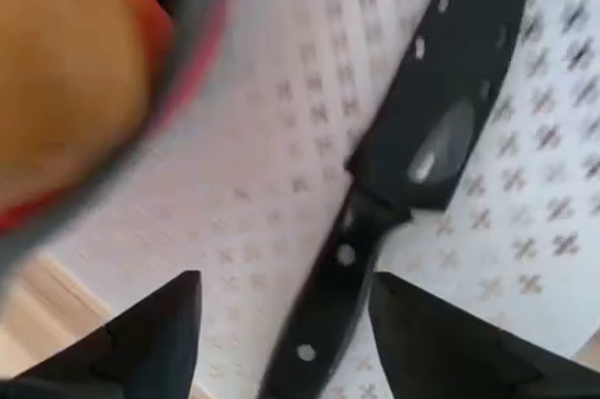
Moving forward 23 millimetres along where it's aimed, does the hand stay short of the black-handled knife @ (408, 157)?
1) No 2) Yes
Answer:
2)
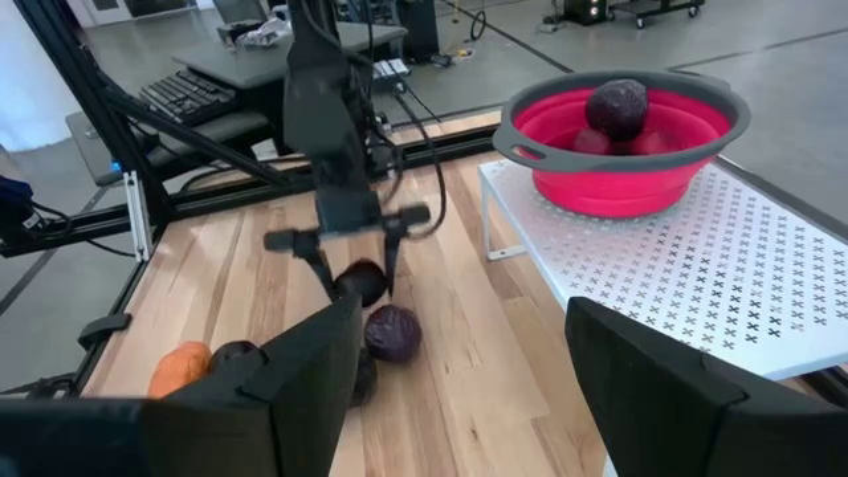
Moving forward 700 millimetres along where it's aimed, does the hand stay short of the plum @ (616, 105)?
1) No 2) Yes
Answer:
1)
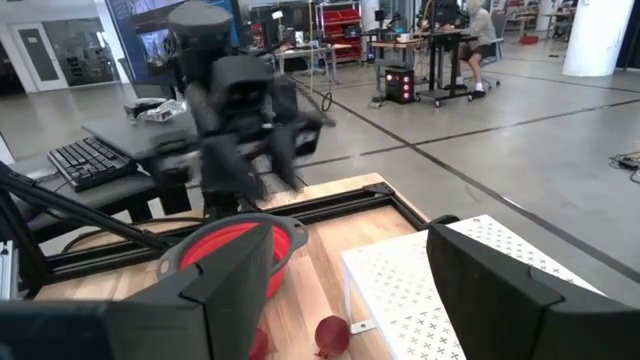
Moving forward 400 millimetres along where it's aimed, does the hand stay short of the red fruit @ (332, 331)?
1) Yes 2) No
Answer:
2)
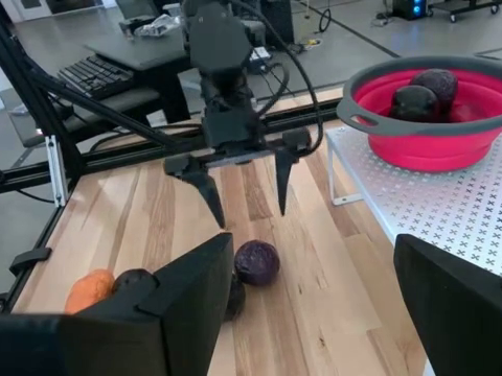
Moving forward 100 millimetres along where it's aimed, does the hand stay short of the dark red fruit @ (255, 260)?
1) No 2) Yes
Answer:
2)
